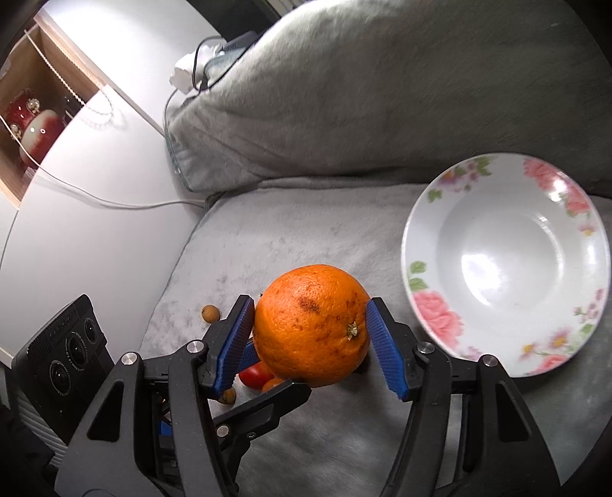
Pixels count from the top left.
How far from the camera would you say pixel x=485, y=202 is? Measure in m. 0.158
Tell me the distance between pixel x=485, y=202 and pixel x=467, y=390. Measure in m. 0.163
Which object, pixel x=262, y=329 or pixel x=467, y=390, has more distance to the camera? pixel x=262, y=329
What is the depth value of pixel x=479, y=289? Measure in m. 0.138
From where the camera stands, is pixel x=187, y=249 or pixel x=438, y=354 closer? pixel x=438, y=354
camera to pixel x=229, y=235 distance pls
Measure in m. 0.376
